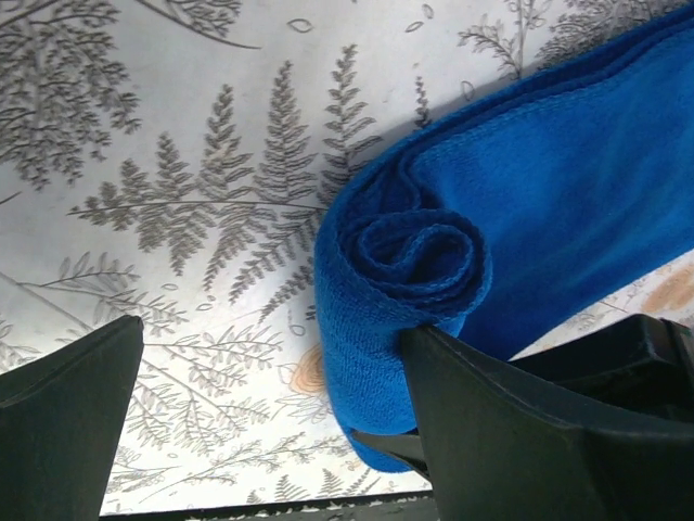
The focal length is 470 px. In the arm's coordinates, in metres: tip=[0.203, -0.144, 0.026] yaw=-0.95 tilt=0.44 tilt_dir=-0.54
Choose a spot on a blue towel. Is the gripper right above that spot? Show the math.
Blue towel: at (545, 195)
Going straight down, the gripper lands at: (244, 279)
Gap right in the picture ≈ 0.125 m
Gap up in the picture ≈ 0.013 m
Picture right, in the arm's axes = (cos(yaw), sin(yaw)) = (cos(-0.95), sin(-0.95)) = (0.582, -0.813)
Picture up, in the arm's axes = (-sin(yaw), cos(yaw)) = (0.813, 0.582)
Move = gap right × picture right + gap up × picture up = 0.125 × (0.582, -0.813) + 0.013 × (0.813, 0.582) = (0.083, -0.094) m
Target = tip + move = (0.203, -0.144) + (0.083, -0.094) = (0.286, -0.238) m
Distance to move = √(0.083² + (-0.094)²) = 0.125 m
Lined up (within 0.02 m)? 0.125 ≥ 0.02, so no
